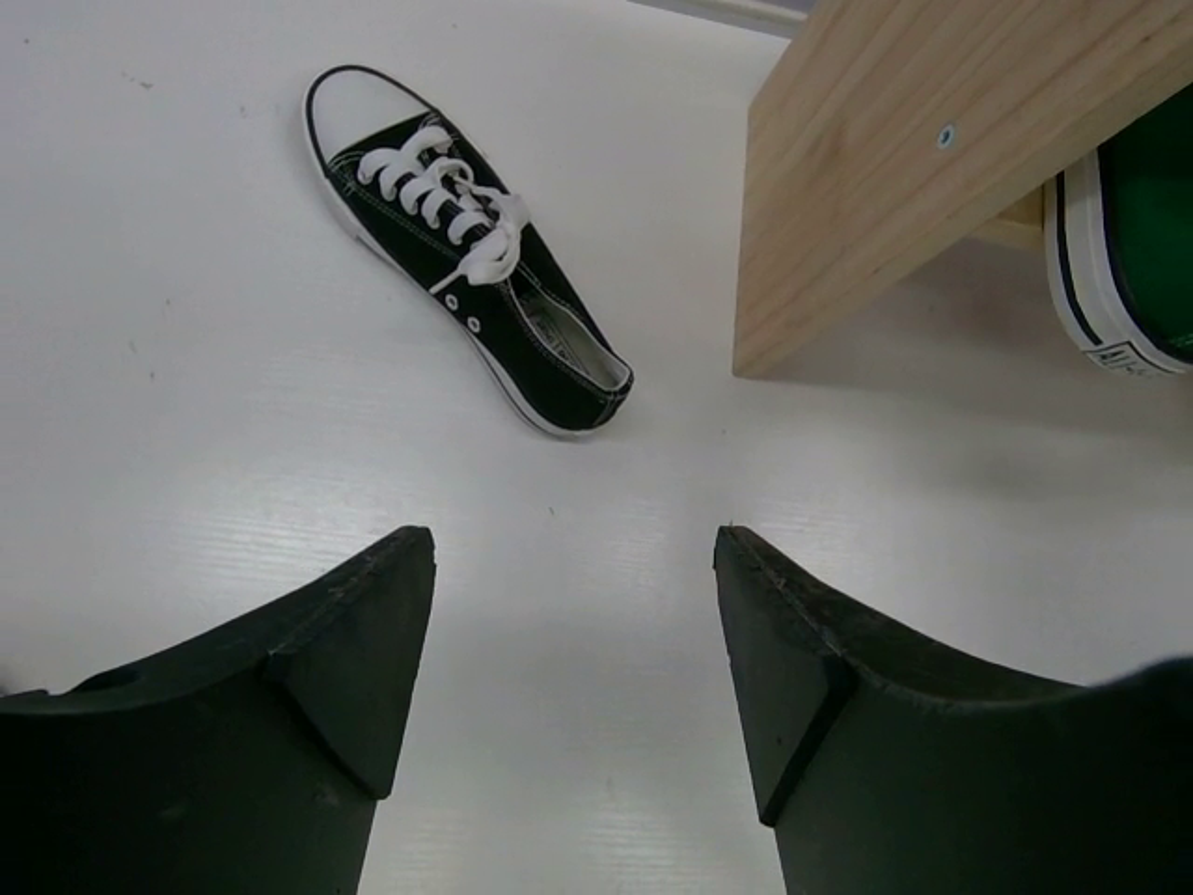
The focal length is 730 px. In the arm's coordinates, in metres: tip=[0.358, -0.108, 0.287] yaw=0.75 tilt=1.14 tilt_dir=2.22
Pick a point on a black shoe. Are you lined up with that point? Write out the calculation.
Black shoe: pixel (466, 243)
Where the gripper would land, going straight down: (484, 602)
Gap right in the image ≈ -0.020 m
Gap up in the image ≈ 0.174 m
Image right, in the arm's axes = (cos(yaw), sin(yaw)) = (cos(0.75), sin(0.75)) = (0.732, 0.682)
Image up, in the arm's axes = (-sin(yaw), cos(yaw)) = (-0.682, 0.732)
Move = gap right · image right + gap up · image up = -0.020 · (0.732, 0.682) + 0.174 · (-0.682, 0.732) = (-0.133, 0.114) m
Target = tip + move = (0.358, -0.108) + (-0.133, 0.114) = (0.225, 0.006) m
Length of the move = √((-0.133)² + 0.114²) = 0.175 m
Lined up (within 0.02 m)? 0.175 ≥ 0.02, so no
